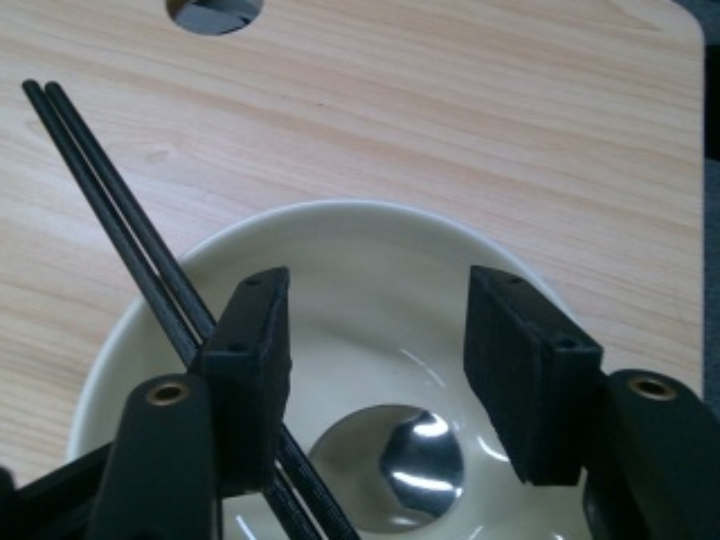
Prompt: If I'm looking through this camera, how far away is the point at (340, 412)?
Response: 16.2 centimetres

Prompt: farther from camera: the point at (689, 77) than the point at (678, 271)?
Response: yes

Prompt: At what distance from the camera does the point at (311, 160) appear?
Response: 21.5 centimetres

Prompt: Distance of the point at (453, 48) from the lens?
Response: 24.9 centimetres

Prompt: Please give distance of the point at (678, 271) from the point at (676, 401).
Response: 17.2 centimetres

